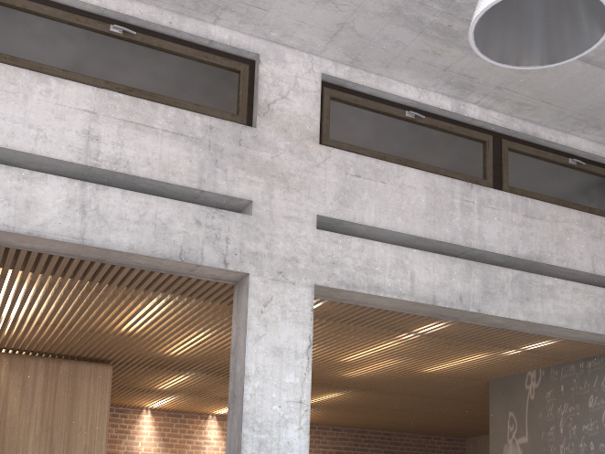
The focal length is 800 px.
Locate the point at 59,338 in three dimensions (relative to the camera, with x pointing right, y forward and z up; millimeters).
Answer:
(-2485, 8206, -1132)

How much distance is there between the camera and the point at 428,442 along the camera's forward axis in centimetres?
1516

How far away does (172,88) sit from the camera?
20.5ft

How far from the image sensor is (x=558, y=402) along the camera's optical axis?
844 cm

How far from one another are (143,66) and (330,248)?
189 centimetres

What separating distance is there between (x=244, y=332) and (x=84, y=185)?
1.47m

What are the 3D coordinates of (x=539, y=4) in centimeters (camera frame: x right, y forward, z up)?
(72, 259, 66)

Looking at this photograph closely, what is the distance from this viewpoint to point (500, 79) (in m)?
6.95

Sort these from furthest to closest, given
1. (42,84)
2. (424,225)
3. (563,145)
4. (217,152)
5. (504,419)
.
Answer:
1. (504,419)
2. (563,145)
3. (424,225)
4. (217,152)
5. (42,84)

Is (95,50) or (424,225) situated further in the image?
(424,225)

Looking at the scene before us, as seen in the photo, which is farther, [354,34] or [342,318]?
[342,318]

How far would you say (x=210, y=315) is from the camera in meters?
7.11

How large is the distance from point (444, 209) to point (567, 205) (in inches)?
57.6

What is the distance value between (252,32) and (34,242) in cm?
234

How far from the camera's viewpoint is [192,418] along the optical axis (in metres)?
13.4

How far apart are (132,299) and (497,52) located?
4534 millimetres

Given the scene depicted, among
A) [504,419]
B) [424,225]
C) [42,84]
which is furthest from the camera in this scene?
[504,419]

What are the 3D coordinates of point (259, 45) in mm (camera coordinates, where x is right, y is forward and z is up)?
(-328, 6556, 1357)

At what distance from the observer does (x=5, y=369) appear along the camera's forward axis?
8.66 metres

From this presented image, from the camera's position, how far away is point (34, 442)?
852 centimetres

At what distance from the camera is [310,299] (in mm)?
6054

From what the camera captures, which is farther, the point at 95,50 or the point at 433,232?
the point at 433,232

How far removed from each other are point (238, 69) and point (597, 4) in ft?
13.8
